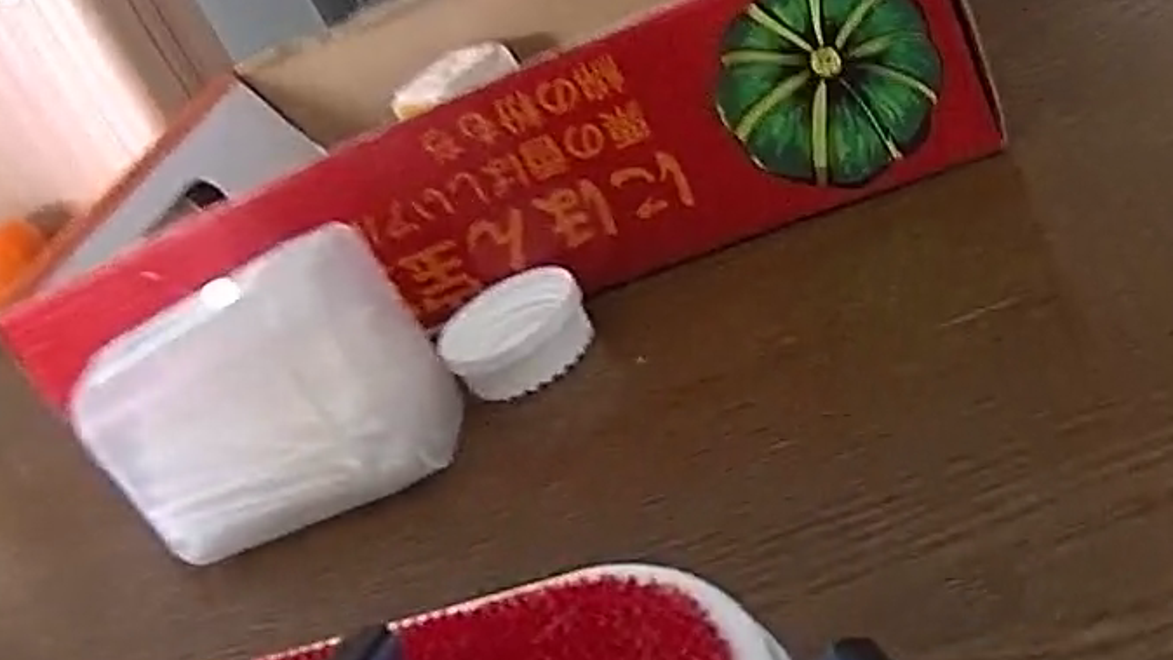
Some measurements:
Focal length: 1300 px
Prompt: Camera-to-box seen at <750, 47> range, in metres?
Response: Approximately 0.313 meters

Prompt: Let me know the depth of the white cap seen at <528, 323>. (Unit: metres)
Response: Approximately 0.329 meters

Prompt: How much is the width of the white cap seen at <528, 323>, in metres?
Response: Approximately 0.037 meters

